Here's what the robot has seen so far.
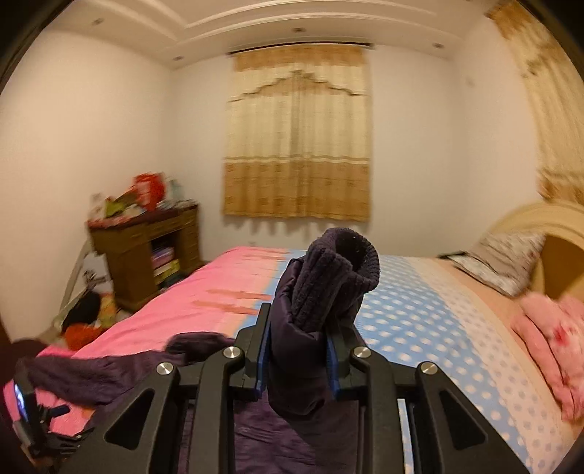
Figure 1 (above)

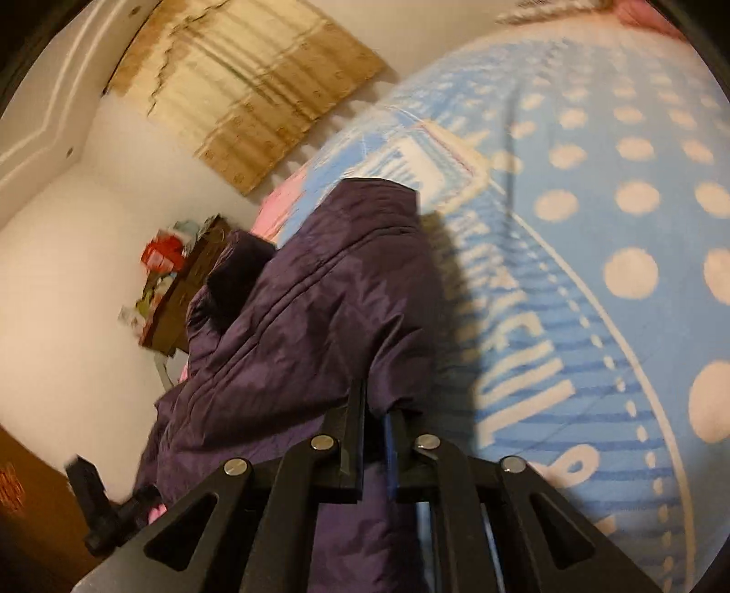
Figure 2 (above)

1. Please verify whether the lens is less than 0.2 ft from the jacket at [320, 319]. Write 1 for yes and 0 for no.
0
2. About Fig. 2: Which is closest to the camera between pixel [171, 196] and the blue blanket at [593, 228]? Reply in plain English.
That would be the blue blanket at [593, 228].
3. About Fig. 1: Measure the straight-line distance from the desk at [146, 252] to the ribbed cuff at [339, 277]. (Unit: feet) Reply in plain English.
About 6 ft.
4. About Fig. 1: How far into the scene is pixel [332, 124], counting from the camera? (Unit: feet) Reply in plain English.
About 6 ft from the camera.
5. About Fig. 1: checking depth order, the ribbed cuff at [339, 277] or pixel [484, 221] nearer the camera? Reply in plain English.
The nearer one is the ribbed cuff at [339, 277].
